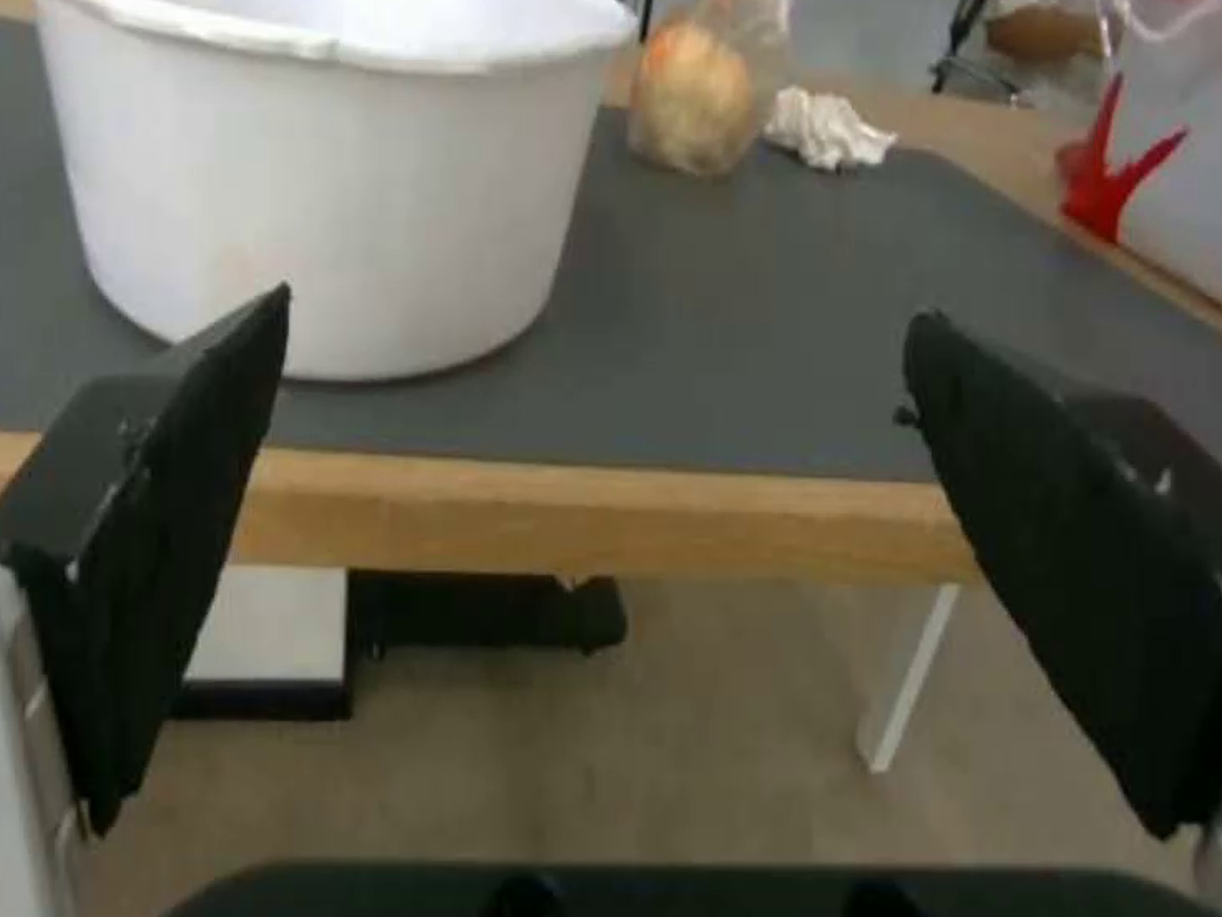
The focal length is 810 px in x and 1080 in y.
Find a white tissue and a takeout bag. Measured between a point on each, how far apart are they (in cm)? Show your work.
White tissue: at (817, 130), depth ≈ 56.4 cm
Takeout bag: at (1206, 166), depth ≈ 47.7 cm
Gap across the image ≈ 20.6 cm
Depth gap = 56.4 - 47.7 = 8.7 cm
Total distance = sqrt(gap across the image^2 + depth gap^2) = sqrt(20.6^2 + 8.7^2) = 22.4 cm
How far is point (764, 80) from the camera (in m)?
0.50
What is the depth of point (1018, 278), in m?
0.45
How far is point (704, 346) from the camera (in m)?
0.35
